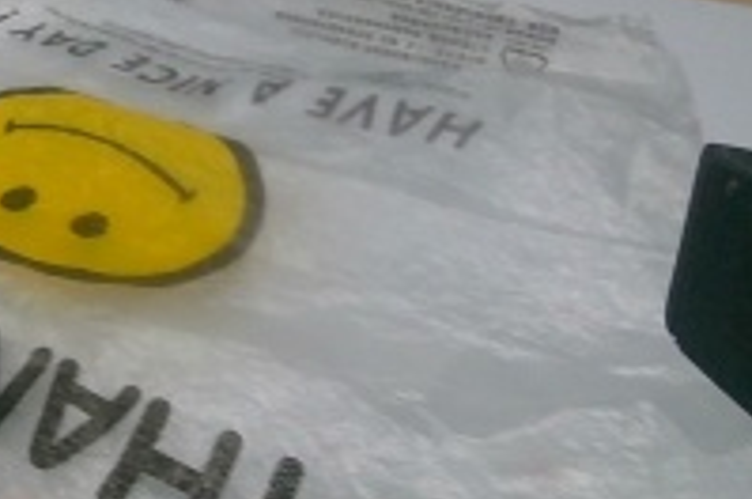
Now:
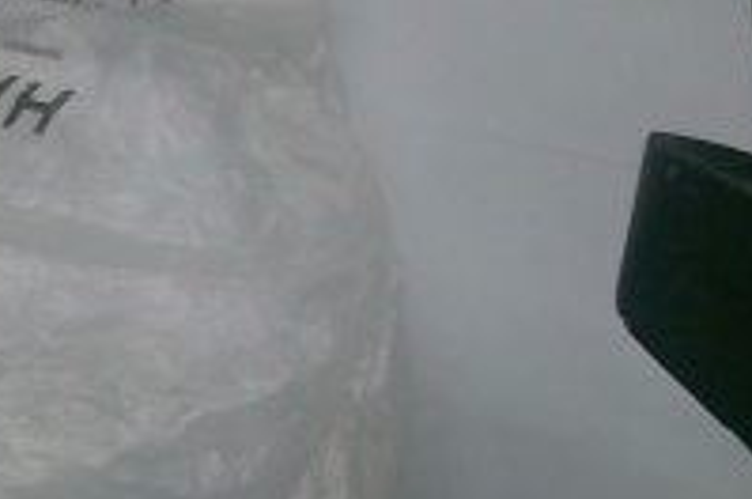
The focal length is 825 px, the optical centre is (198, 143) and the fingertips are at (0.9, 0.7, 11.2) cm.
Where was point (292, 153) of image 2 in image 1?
[675, 180]
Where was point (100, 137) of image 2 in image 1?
[512, 155]
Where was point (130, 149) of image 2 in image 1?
[541, 165]
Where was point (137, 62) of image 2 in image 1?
[540, 105]
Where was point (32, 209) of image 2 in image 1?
[462, 198]
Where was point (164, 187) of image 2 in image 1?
[574, 193]
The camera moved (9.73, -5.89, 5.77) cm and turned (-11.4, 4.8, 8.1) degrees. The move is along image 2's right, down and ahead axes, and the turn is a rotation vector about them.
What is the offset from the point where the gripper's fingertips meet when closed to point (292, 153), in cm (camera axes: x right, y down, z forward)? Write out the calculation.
Same point in image 1: (675, 180)
Lens distortion: small
Without the rotation = (675, 180) rotated by (11.4, -4.8, -8.1) degrees = (584, -44)
Shift in x = 584 - 292 = 292 px
Pixels from centre = 584 - 198 = 386 px
Depth = (focal length * move right - pixels from centre * move ahead) / shift = (825 * 9.73 - 386 * 5.77) / 292 = (8027.25 - 2227.22) / 292 = 5800.03 / 292 = 19.9 cm
Right of the camera = (x - centre x) * depth / focal length = (292 - 198) * 19.9 / 825 = 2.3 cm
Down from the camera = (y - centre y) * depth / focal length = (153 - 143) * 19.9 / 825 = 0.2 cm
From the fingertips = (right, down, depth) - fingertips = (2.3, 0.2, 19.9) - (0.9, 0.7, 11.2) = (1.4, -0.5, 8.7) cm
Would the fingertips close on that exact spot? no
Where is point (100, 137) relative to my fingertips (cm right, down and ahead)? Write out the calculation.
Same point in image 1: (512, 155)
Lens distortion: small
Without the rotation = (512, 155) rotated by (11.4, -4.8, -8.1) degrees = (428, -48)
Shift in x = 428 - 100 = 328 px
Pixels from centre = 428 - 198 = 230 px
Depth = (focal length * move right - pixels from centre * move ahead) / shift = (825 * 9.73 - 230 * 5.77) / 328 = (8027.25 - 1327.1) / 328 = 6700.15 / 328 = 20.4 cm
Right of the camera = (x - centre x) * depth / focal length = (100 - 198) * 20.4 / 825 = -2.4 cm
Down from the camera = (y - centre y) * depth / focal length = (137 - 143) * 20.4 / 825 = -0.1 cm
From the fingertips = (right, down, depth) - fingertips = (-2.4, -0.1, 20.4) - (0.9, 0.7, 11.2) = (-3.3, -0.8, 9.2) cm
Would the fingertips close on that exact spot? no
